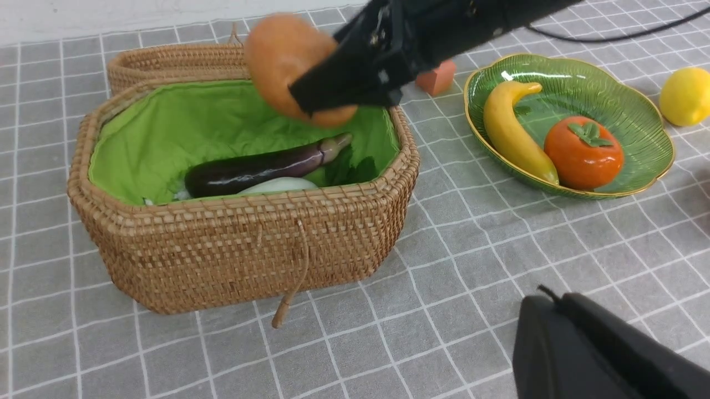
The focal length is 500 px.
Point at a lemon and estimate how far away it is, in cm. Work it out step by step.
Pixel: (685, 96)
Edge pixels: (684, 68), (684, 126)
Apparent span = 126 − 68 = 58 px
Real span ≈ 8.0 cm
Depth = focal length × real span / apparent span = 500 × 8.0 / 58 = 69.0 cm
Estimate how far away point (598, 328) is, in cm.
9.9
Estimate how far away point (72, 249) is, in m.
0.48
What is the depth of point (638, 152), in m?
0.62
